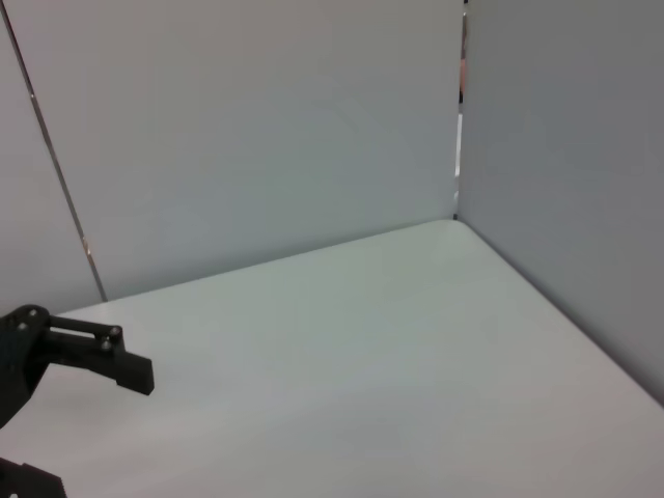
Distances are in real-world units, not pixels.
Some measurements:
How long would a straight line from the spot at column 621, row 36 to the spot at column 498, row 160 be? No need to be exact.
Around 20 cm.
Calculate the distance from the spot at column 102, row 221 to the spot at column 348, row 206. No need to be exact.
Around 25 cm.
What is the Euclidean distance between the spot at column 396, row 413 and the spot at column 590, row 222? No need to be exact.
Around 22 cm.
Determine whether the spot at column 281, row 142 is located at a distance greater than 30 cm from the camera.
Yes.
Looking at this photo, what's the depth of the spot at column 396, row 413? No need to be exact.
Around 49 cm.
